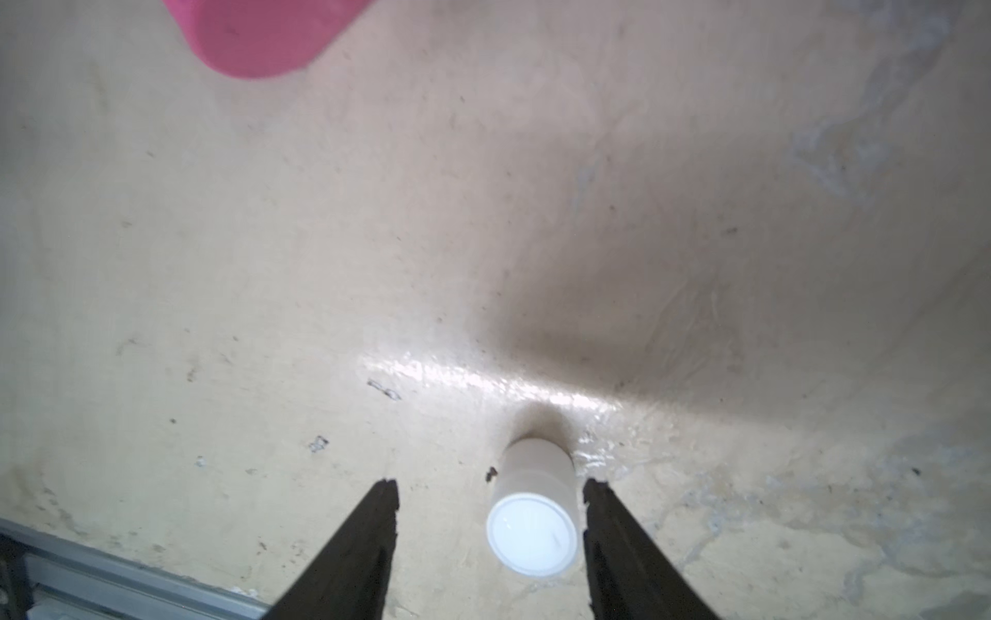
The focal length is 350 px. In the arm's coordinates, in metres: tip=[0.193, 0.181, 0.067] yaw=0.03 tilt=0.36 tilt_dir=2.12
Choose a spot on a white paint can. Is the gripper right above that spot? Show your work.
White paint can: pixel (531, 526)
Going straight down, the gripper lands at: (517, 409)
Offset right in the picture ≈ 0.009 m
Offset up in the picture ≈ -0.025 m
Picture right, in the arm's axes = (cos(yaw), sin(yaw)) = (cos(0.03), sin(0.03)) = (1.000, 0.030)
Picture up, in the arm's axes = (-sin(yaw), cos(yaw)) = (-0.030, 1.000)
Move = offset right · picture right + offset up · picture up = 0.009 · (1.000, 0.030) + (-0.025) · (-0.030, 1.000) = (0.010, -0.025) m
Target = tip + move = (0.193, 0.181) + (0.010, -0.025) = (0.203, 0.156) m
Length of the move = √(0.010² + (-0.025)²) = 0.027 m
Lined up (within 0.02 m)? 0.027 ≥ 0.02, so no
